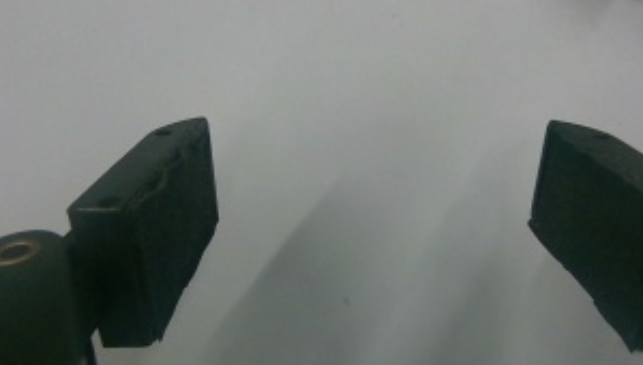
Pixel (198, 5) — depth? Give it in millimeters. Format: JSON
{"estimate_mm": 171}
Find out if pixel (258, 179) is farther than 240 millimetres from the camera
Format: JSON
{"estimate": false}
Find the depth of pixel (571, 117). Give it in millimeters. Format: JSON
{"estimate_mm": 134}
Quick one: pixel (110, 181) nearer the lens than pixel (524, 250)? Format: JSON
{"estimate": true}
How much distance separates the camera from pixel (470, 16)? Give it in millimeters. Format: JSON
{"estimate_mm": 157}
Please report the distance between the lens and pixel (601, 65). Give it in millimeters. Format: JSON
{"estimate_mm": 142}
